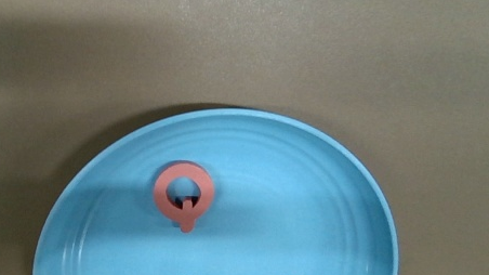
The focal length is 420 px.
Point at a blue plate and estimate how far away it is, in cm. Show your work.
Location: (299, 210)
Opposite edges: (37, 250), (396, 250)
Size in the image = 396 - 37 = 359 px
Actual size ≈ 18.9 cm
Distance = focal length × actual size / size in the image = 420 × 18.9 / 359 = 22.1 cm
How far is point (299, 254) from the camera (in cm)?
24.5
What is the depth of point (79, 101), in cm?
21.7
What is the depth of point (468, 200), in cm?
25.2
